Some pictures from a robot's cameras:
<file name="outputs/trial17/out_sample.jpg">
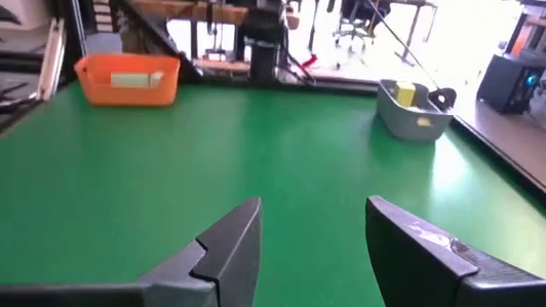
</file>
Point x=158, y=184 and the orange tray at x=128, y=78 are 25.7 cm apart.
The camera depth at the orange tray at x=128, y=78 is 56.5 cm.
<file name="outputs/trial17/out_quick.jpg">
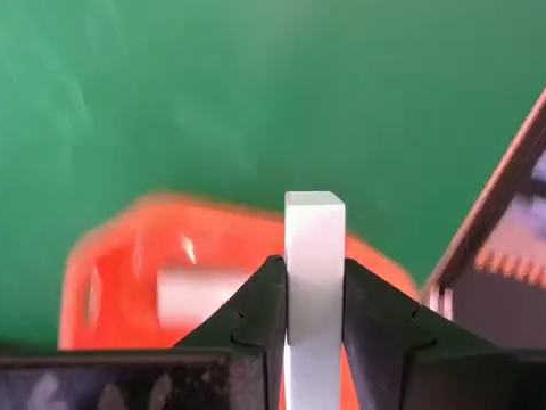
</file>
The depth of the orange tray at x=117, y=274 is 18.8 cm.
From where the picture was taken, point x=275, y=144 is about 20.0 cm away.
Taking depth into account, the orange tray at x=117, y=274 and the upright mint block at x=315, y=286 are 13.5 cm apart.
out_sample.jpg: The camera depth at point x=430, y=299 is 6.7 cm.
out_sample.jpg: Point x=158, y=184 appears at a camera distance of 39.7 cm.
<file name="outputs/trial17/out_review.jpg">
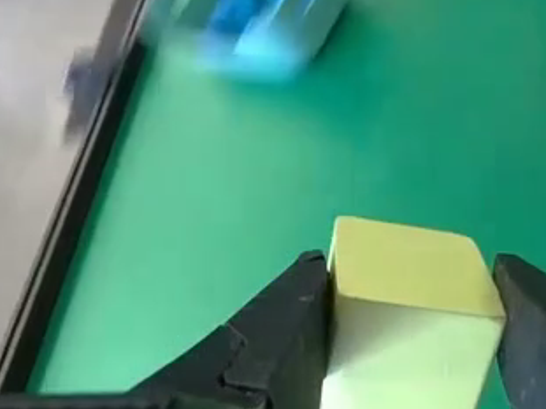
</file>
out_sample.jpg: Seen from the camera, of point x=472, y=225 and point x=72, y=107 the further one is point x=72, y=107.
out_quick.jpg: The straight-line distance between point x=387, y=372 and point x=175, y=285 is 14.8 cm.
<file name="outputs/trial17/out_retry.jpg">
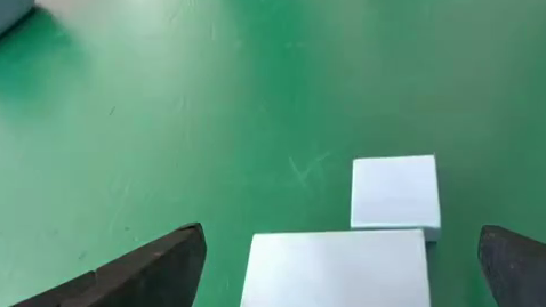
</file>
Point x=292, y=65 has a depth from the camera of 19.7 cm.
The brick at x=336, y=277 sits 11.0 cm from the camera.
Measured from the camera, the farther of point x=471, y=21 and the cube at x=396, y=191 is point x=471, y=21.
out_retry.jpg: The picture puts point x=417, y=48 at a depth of 17.9 cm.
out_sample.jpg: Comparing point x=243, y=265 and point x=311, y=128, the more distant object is point x=311, y=128.
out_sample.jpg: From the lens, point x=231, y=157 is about 46.4 cm away.
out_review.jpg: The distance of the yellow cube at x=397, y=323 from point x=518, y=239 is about 19.5 cm.
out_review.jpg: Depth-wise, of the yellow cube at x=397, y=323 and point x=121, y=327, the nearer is the yellow cube at x=397, y=323.
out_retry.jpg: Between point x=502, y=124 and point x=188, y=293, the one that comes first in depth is point x=188, y=293.
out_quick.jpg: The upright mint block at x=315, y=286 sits 8.8 cm from the camera.
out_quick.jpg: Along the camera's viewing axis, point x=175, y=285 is 19.3 cm out.
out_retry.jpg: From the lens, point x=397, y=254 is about 10.8 cm away.
